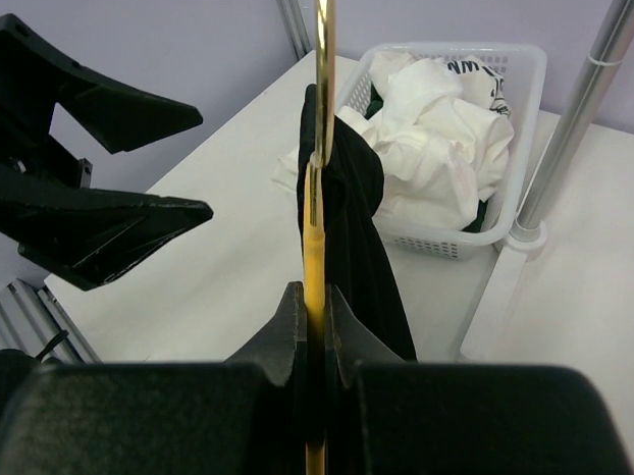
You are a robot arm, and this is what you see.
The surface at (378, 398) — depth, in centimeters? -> 3.2
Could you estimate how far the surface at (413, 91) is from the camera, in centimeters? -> 48.6
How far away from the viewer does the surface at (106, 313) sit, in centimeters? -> 59.7
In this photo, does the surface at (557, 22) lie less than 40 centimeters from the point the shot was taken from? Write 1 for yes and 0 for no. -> 0
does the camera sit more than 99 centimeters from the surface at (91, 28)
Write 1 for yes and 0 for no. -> 0
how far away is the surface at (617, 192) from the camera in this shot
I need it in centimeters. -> 50.6
